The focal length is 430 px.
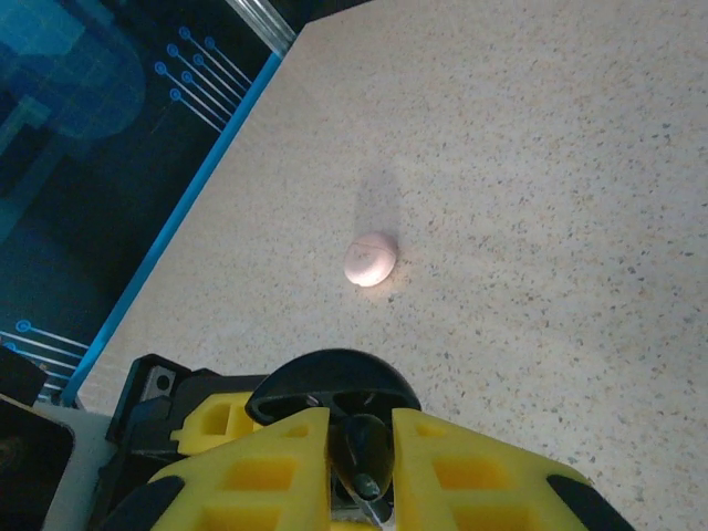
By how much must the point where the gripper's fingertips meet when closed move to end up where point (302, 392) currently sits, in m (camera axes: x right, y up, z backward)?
(-0.015, 0.004, -0.016)

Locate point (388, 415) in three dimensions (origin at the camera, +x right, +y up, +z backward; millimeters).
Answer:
(8, -37, -111)

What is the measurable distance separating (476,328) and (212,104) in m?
0.67

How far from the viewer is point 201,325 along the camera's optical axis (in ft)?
1.66

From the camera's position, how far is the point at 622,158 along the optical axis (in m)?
0.29

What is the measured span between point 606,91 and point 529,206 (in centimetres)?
10.6

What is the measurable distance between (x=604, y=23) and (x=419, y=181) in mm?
194

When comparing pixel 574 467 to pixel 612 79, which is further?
pixel 612 79

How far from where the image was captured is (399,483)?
7.8cm

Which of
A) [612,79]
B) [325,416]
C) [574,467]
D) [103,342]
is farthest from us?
[103,342]

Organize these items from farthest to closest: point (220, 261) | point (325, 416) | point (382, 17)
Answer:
point (382, 17) → point (220, 261) → point (325, 416)

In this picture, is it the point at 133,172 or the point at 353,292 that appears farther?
the point at 133,172

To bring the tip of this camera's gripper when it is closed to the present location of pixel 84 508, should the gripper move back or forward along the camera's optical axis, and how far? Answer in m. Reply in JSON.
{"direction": "forward", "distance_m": 0.050}

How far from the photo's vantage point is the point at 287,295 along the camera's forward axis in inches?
17.08

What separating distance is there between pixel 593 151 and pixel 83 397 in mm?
684

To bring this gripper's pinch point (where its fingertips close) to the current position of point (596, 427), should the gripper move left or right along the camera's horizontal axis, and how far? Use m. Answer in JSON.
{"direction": "right", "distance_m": 0.126}

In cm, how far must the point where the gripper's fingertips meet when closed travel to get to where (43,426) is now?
9.2

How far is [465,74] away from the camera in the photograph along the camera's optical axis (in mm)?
428

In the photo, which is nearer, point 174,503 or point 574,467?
point 174,503

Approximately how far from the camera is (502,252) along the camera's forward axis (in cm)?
30.9

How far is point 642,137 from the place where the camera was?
285 mm

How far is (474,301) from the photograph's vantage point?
0.30 meters

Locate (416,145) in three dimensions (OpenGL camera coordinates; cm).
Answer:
(5.9, 12.1, -42.2)

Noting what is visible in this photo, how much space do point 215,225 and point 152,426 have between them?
49.1 centimetres

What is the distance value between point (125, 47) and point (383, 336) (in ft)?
2.06

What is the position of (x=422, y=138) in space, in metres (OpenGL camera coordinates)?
(0.065, 0.128, -0.422)

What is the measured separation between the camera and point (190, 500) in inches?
2.27
